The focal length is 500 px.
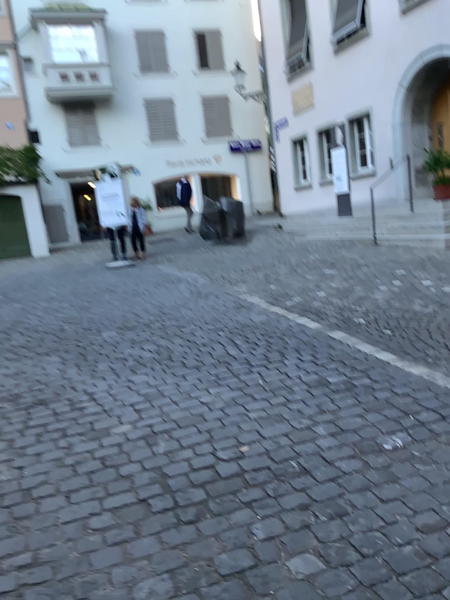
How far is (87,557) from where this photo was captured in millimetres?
1891

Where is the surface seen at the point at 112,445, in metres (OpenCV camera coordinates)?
(-0.61, 0.83, 2.73)

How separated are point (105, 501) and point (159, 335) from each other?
255 cm

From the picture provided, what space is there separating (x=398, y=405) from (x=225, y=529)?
4.58 ft

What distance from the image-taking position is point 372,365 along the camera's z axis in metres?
3.52

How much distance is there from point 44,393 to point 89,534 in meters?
1.71

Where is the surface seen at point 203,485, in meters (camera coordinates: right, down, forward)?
(-0.09, 0.88, 2.29)

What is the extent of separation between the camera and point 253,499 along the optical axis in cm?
216

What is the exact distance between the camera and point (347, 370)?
347cm

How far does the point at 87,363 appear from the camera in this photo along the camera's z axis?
4121 millimetres

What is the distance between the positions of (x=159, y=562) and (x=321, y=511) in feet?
2.21

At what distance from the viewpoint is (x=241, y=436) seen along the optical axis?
2.70m

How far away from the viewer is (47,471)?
2.53 metres

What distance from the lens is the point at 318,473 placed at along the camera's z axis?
2305mm

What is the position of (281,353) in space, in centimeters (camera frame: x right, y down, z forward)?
(45, 47, 392)

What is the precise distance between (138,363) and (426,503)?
2508 millimetres

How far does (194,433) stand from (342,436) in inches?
31.5

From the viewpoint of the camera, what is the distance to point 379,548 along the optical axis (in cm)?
180
